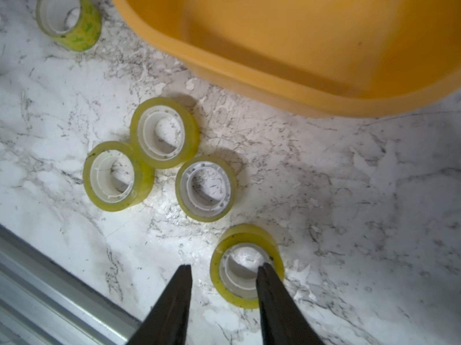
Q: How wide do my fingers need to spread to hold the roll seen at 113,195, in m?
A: 0.048 metres
